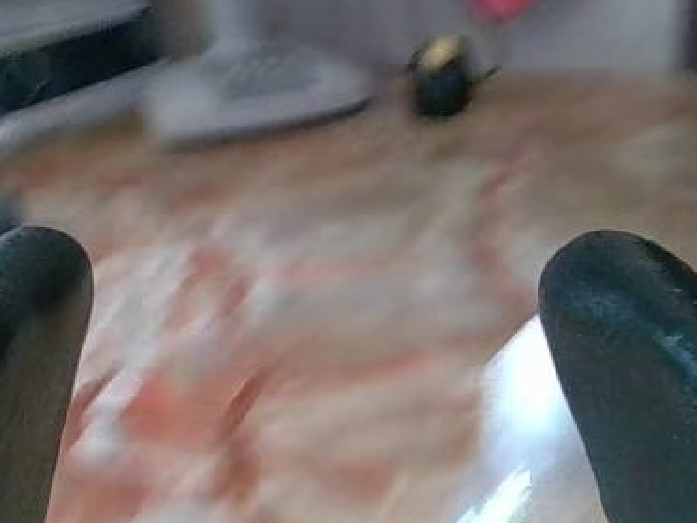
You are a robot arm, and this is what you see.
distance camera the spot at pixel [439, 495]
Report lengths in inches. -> 11.6 in.
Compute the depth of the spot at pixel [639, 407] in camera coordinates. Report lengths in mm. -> 81 mm.
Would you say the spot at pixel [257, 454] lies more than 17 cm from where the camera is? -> Yes.
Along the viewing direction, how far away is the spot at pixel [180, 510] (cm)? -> 29.7 cm.
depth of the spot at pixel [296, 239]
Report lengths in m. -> 0.525 m.
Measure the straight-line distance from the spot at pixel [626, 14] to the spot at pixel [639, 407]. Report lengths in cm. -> 94.5 cm.
